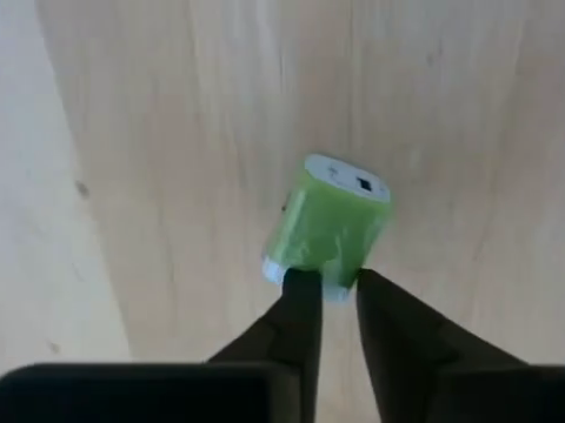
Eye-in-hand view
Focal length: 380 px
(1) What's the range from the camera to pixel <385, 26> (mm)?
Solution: 99 mm
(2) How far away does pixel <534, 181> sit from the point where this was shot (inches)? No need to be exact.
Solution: 4 in
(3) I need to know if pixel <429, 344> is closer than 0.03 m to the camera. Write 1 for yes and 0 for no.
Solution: 0
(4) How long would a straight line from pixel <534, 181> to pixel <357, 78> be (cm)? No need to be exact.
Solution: 6 cm
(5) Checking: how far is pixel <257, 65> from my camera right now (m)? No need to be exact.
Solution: 0.11 m
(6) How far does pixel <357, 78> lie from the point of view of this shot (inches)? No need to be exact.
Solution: 4 in
